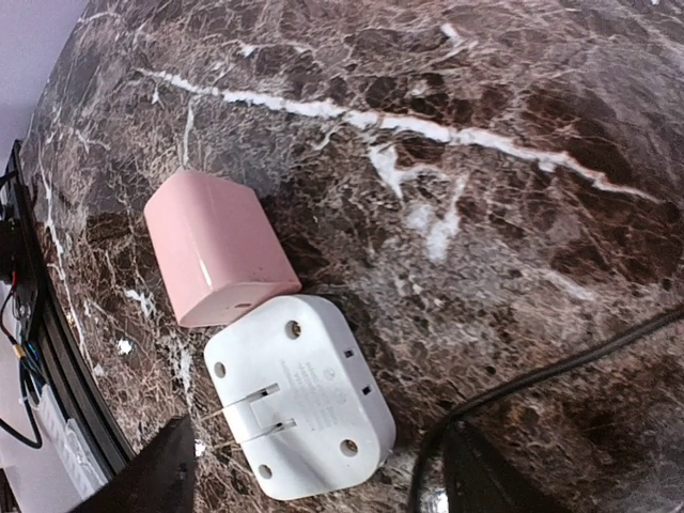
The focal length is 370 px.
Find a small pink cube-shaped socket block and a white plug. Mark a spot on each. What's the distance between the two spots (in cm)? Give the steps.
Small pink cube-shaped socket block: pixel (221, 259), depth ≈ 9.7 cm
White plug: pixel (307, 414), depth ≈ 10.4 cm
Gap across the image ≈ 5.2 cm
Depth gap = 10.4 − 9.7 = 0.7 cm
Total distance = √(gap across the image² + depth gap²) = √(5.2² + 0.7²) = 5.2 cm
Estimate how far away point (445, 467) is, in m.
0.096
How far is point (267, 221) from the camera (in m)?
0.126
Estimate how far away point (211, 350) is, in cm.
12.4
